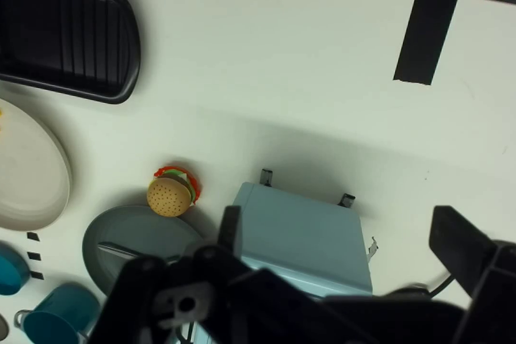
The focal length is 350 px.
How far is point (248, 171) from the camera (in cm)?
56.0
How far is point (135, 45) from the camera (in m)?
0.48
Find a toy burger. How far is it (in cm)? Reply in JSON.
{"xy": [172, 194], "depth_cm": 52.8}
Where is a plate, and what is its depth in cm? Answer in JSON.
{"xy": [13, 164], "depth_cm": 60.9}
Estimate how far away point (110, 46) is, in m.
0.50
